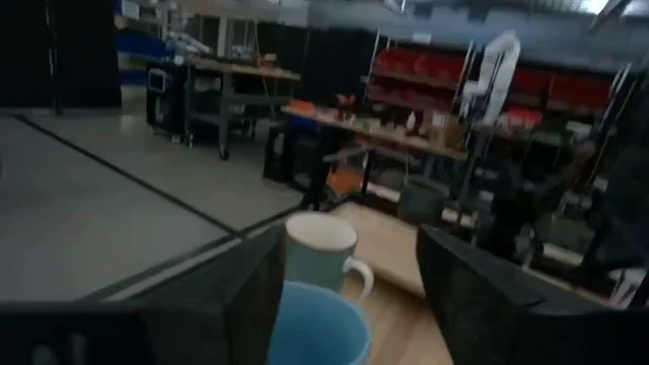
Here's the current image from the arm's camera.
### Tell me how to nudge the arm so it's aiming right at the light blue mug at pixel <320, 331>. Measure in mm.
15mm to the left and 118mm down

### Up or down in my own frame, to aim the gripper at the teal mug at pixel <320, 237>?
down

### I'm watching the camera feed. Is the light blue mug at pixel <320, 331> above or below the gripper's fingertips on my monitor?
below

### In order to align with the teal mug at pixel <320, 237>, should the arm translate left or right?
left

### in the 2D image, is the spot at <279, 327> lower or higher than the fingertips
lower

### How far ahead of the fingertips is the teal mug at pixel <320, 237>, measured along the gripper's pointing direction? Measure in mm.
around 259mm

